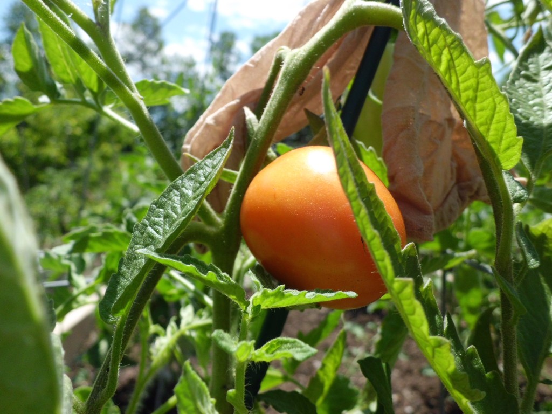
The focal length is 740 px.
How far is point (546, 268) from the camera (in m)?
0.304
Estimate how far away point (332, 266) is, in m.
0.267
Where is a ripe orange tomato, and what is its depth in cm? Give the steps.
Location: (313, 227)
Edges: (267, 166), (371, 302)
Apparent size = sqrt((371 - 267)^2 + (302 - 166)^2) = 171 px
Real size ≈ 6.3 cm
Depth = focal length * real size / apparent size = 740 * 6.3 / 171 = 27.3 cm
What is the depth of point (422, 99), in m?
0.329
